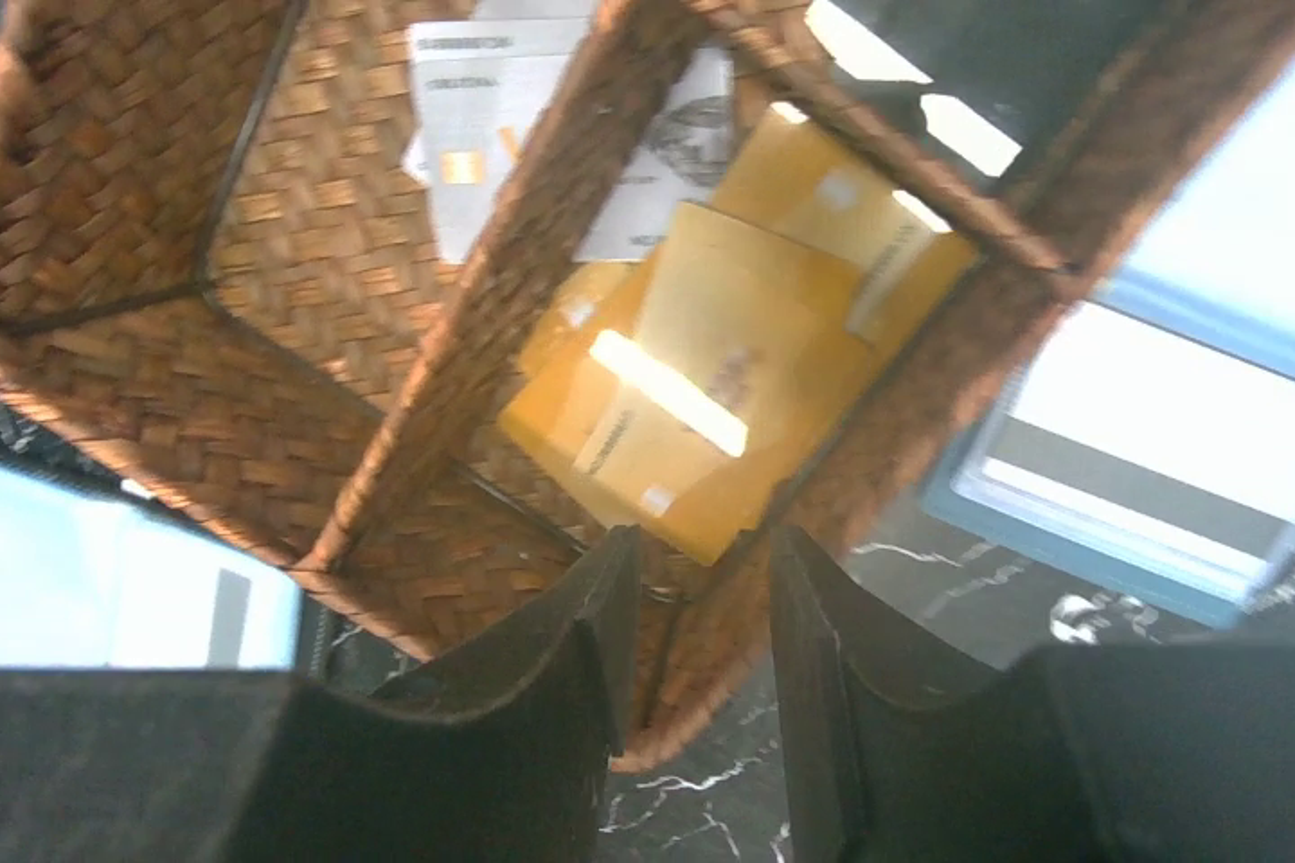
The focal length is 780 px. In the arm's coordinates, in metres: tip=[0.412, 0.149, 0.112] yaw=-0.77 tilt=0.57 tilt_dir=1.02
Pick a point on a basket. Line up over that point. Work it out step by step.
Basket: at (211, 310)
Where the gripper would land: (743, 415)
Offset right in the image ≈ -0.161 m
Offset up in the image ≈ 0.029 m
Image right, in the arm's axes = (cos(yaw), sin(yaw)) = (cos(-0.77), sin(-0.77)) = (0.718, -0.696)
Image up, in the arm's axes = (-sin(yaw), cos(yaw)) = (0.696, 0.718)
Move = offset right × image right + offset up × image up = -0.161 × (0.718, -0.696) + 0.029 × (0.696, 0.718) = (-0.095, 0.133) m
Target = tip + move = (0.412, 0.149) + (-0.095, 0.133) = (0.317, 0.282) m
Distance to move = √((-0.095)² + 0.133²) = 0.163 m
Already lined up (within 0.02 m)? 0.163 ≥ 0.02, so no
